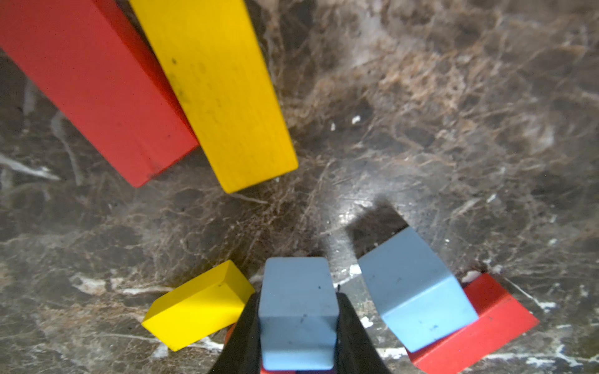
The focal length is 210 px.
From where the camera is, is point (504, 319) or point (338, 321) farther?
point (504, 319)

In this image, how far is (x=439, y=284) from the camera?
2.90 inches

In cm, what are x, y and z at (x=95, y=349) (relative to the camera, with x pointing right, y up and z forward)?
(-12.1, -9.2, 12.5)

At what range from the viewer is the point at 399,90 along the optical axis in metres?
0.079

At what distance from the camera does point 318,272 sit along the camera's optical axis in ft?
0.306

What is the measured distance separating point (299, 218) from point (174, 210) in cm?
5.6

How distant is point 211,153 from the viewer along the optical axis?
7.1cm

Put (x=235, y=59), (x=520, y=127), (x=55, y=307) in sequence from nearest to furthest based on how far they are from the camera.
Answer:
(x=235, y=59), (x=520, y=127), (x=55, y=307)

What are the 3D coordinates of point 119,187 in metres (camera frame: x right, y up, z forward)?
(-0.076, 0.000, 0.089)

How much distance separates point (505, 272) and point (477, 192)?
0.177ft

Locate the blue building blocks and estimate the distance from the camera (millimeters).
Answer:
(297,281), 89 millimeters

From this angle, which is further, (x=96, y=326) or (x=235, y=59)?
(x=96, y=326)

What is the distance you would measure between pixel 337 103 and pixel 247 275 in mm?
88

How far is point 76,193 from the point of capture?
8.9 cm

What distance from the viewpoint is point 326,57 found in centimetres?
7.4

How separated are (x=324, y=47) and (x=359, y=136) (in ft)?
0.107

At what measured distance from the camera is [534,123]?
0.277 feet

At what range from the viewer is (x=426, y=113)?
0.082 meters
